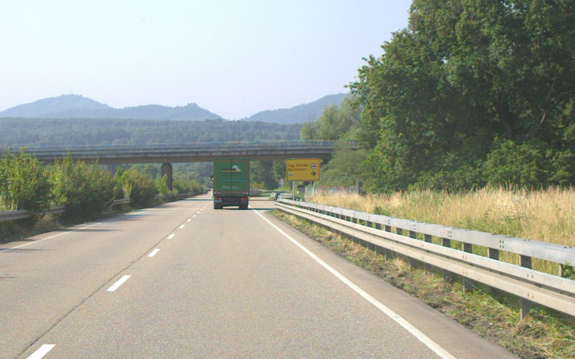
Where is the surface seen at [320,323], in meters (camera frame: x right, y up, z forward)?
(0.38, -1.65, 17.48)

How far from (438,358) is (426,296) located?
8876 mm

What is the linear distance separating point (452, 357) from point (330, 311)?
17.6 feet

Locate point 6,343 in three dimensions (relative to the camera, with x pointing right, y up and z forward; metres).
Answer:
(-2.79, -1.62, 14.96)

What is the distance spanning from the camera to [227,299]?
2120 centimetres

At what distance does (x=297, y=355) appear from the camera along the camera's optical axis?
14107mm

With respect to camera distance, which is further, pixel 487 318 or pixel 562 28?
pixel 562 28

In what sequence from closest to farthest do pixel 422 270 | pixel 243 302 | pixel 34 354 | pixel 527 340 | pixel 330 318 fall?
pixel 34 354, pixel 527 340, pixel 330 318, pixel 243 302, pixel 422 270

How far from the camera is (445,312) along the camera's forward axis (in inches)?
747

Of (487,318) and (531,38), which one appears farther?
(531,38)

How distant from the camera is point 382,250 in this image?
114 feet

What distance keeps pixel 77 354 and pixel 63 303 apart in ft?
20.4

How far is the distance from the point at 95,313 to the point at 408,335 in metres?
4.41

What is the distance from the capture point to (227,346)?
586 inches

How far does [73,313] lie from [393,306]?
4.28 meters

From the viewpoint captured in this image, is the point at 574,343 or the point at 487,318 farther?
the point at 487,318

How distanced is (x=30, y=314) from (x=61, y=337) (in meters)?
2.75

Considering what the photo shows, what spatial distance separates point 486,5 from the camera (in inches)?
3158

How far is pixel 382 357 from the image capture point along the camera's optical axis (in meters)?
13.9

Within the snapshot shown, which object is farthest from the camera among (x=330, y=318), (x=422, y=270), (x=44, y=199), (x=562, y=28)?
(x=562, y=28)

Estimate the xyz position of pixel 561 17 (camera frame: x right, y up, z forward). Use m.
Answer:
(13.92, 8.17, 77.69)

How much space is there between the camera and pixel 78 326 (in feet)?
55.8

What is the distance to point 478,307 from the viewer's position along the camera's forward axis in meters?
19.9
